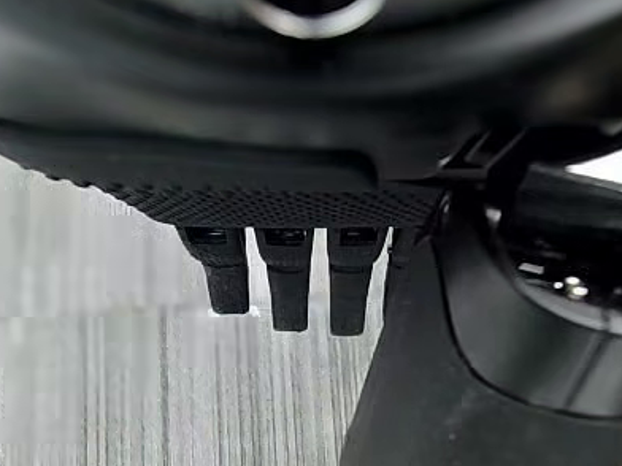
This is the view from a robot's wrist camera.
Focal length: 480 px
For point (151, 327) and point (476, 176), whose distance to the camera is larger?
Point (151, 327)
For point (351, 10) and point (219, 450), whose distance to the camera is larger?
Point (219, 450)
For point (403, 344) and point (121, 370), whose distance to the camera is larger?
Point (121, 370)
